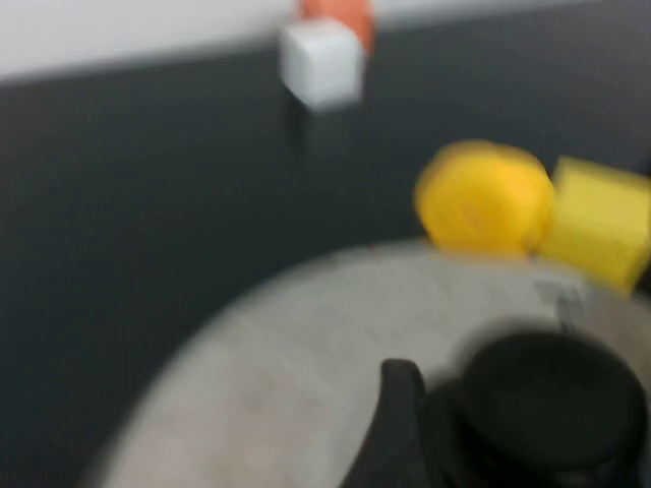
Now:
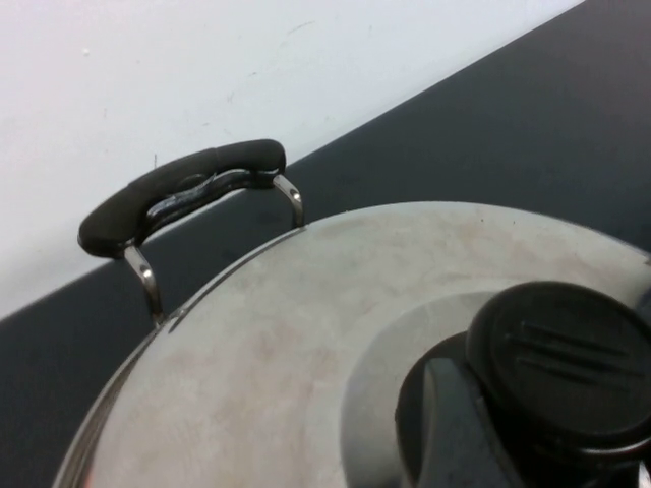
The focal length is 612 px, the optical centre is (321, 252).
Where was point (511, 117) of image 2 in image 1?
out of view
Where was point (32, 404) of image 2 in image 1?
[468, 53]
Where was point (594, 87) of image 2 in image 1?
out of view
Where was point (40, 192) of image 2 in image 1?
out of view
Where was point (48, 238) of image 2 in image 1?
out of view
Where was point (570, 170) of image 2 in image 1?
out of view
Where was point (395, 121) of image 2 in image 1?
out of view
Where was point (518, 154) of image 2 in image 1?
out of view
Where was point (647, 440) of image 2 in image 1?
on the gripper
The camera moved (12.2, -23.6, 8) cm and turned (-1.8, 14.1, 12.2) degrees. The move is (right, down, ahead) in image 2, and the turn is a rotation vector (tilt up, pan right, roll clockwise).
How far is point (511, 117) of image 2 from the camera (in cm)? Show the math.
Match in image 1: out of view, so can't triangulate
Depth by eye ≈ 54.6 cm
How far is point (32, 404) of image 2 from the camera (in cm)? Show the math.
Match in image 1: (468, 53)
Lens distortion: small
Without the rotation = (468, 53) rotated by (1.8, -14.1, -12.2) degrees = (270, 25)
Parallax in y = 25 - 404 = -379 px
Pixels from centre = 25 - 252 = -227 px
Depth = (focal length · move down - pixels from centre · move ahead) / parallax = (612 · (-23.6) - (-227) · 8) / (-379) = (-14443.2 - (-1816)) / (-379) = -12627.2 / (-379) = 33.3 cm
